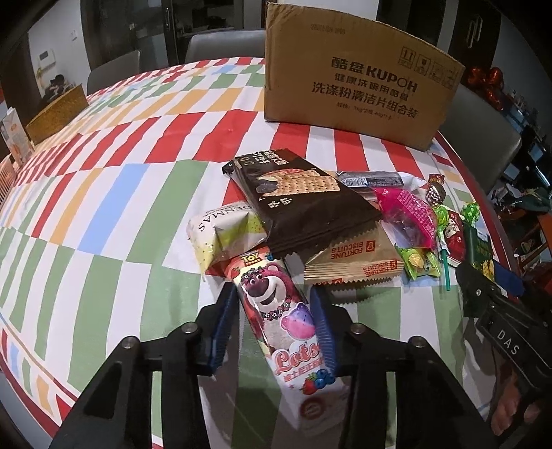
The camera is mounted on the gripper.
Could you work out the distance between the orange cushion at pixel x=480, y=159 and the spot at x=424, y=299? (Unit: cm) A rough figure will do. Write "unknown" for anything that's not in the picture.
unknown
Does the photo show a long pink bear-print packet? (Y/N)
Y
Locate a black biscuit pack and estimate the distance from the camera (cm). Write "unknown" for anything that's not in the picture.
x=300, y=207, 10 cm
Say how far the striped tablecloth at pixel x=103, y=207 is from the spot at x=311, y=346. (Unit: cm) A rough figure will do. Write "unknown" for anything that's not in the picture.
Roughly 21 cm
